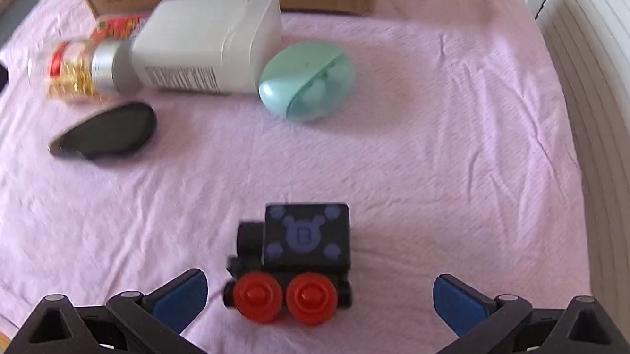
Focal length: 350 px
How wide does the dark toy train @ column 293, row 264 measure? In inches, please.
~2.0 in.
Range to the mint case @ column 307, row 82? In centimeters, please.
~18.1 cm.
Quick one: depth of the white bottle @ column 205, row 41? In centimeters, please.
~17.4 cm.
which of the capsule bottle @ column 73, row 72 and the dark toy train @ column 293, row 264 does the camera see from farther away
The capsule bottle.
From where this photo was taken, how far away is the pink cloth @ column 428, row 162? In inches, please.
~7.3 in.
